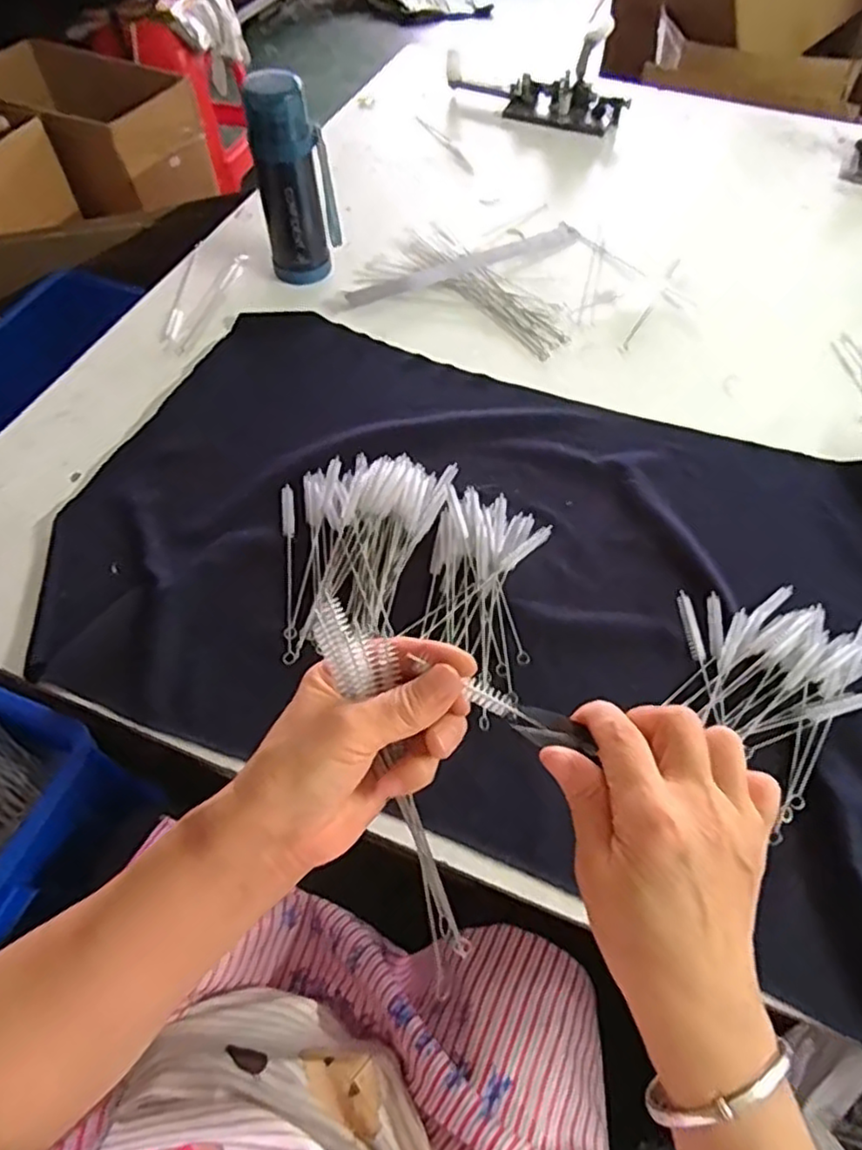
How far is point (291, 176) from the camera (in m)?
0.707
